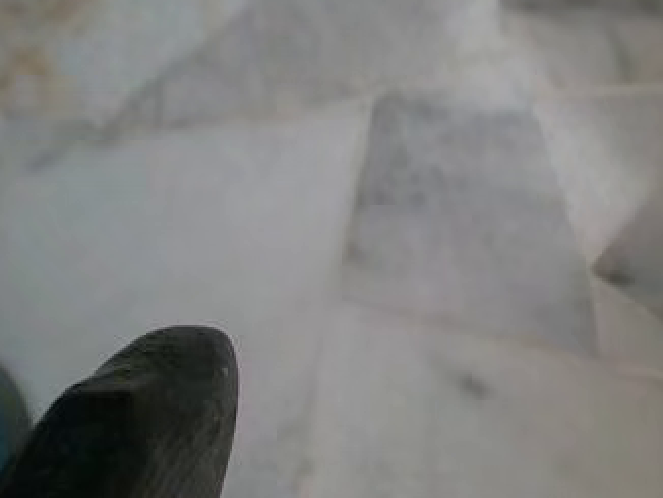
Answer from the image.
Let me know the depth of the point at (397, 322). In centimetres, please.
67.1 centimetres
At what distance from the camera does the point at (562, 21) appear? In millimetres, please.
717 millimetres
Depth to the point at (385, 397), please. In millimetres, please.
660 millimetres
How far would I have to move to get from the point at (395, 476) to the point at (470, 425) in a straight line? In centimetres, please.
7.3 centimetres
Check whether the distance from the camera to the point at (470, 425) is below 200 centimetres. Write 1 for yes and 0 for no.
1
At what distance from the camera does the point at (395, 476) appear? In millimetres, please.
648 millimetres
